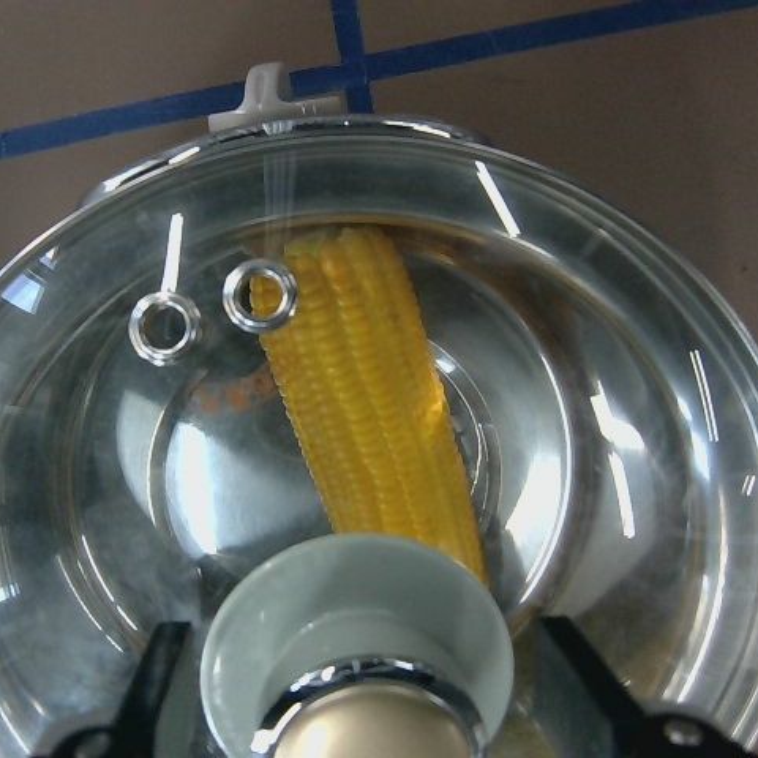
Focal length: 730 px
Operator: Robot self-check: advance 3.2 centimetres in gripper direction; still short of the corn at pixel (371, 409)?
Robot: Yep
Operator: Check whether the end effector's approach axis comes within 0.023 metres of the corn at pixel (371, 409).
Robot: Nope
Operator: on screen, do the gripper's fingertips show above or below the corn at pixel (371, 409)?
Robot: Below
